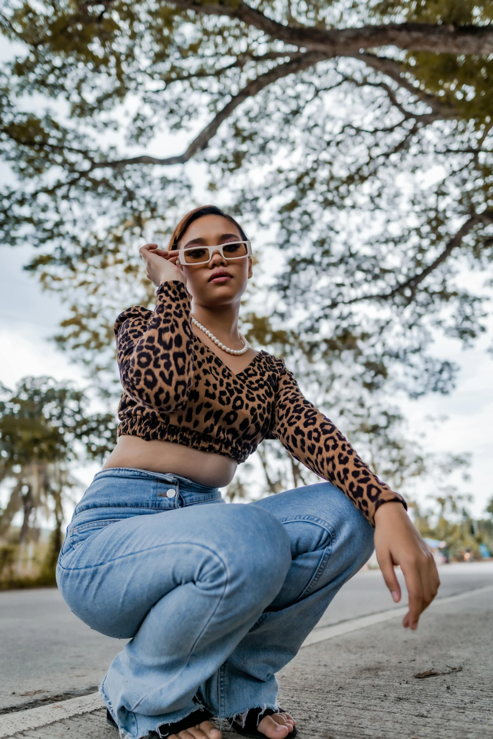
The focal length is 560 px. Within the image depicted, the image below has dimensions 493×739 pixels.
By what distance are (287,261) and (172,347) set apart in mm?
6195

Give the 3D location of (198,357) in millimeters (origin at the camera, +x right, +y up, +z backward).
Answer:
(-138, 36, -1622)

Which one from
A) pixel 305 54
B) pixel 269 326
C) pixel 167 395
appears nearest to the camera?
pixel 167 395

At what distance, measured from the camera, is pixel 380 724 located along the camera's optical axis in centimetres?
145

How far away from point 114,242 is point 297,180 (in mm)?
2448

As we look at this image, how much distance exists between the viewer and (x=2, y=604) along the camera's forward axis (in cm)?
556

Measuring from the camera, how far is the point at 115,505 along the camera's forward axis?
1.42 m

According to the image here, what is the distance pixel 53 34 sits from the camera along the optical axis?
5457mm

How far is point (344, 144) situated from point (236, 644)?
280 inches

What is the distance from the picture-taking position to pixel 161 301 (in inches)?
57.8

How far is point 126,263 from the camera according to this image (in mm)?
9156

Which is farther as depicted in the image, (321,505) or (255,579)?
(321,505)

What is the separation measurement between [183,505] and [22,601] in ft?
18.7

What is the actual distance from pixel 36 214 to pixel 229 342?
5.23 meters

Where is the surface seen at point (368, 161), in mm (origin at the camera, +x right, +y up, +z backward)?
(1579, 2689, -7266)

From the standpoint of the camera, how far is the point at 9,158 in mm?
6352

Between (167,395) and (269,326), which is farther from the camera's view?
(269,326)

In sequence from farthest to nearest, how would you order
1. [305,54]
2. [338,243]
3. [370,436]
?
[370,436] > [338,243] > [305,54]

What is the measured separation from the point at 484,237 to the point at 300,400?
6.28 m

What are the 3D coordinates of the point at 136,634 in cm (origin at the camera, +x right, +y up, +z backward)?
(-26, -62, -131)

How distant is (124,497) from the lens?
56.0 inches

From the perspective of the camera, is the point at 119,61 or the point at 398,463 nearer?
the point at 119,61

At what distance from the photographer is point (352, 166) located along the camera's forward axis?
7.34 meters
